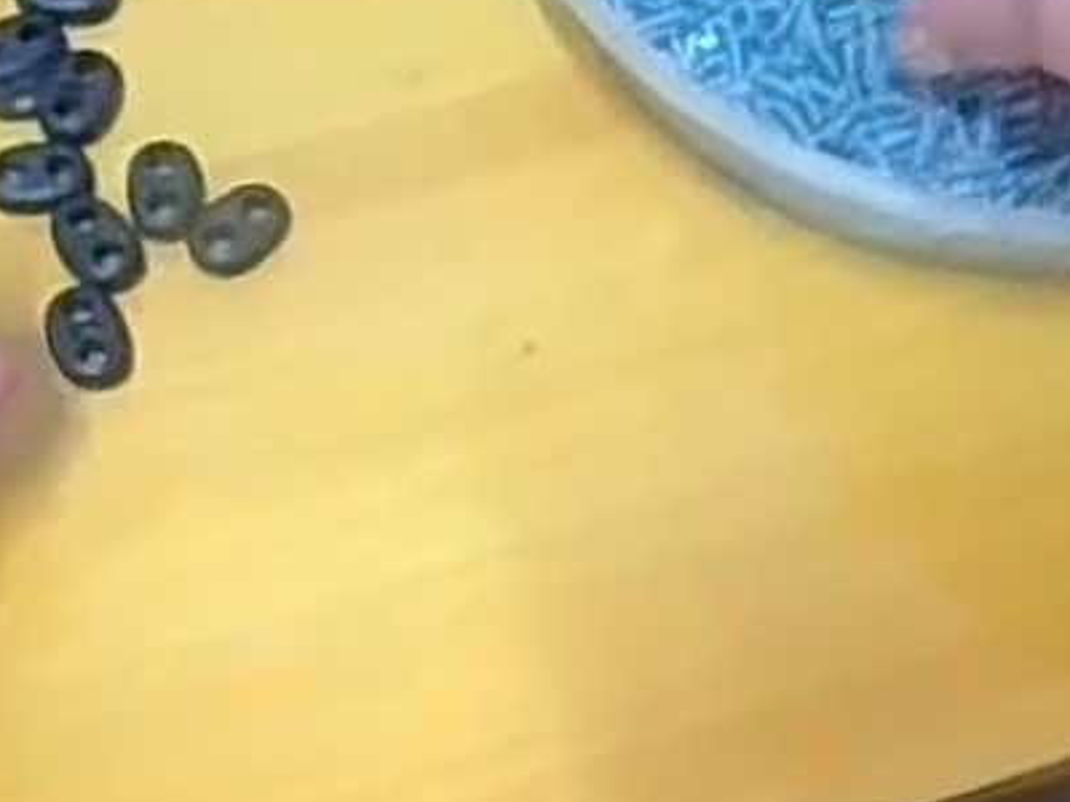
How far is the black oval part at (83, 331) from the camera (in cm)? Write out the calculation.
Endpoints: (89, 285), (89, 392)
Physical span ≈ 2.1 cm
Span in pixels = 392 - 285 = 107 px
Focal length ≈ 2040 px
Depth = focal length × physical span / span in pixels = 2040 × 2.1 / 107 = 40.0 cm
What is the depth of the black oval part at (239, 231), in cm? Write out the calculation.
Endpoints: (188, 232), (289, 232)
Physical span ≈ 2.0 cm
Span in pixels = 289 - 188 = 101 px
Depth = focal length × physical span / span in pixels = 2040 × 2.0 / 101 = 40.4 cm
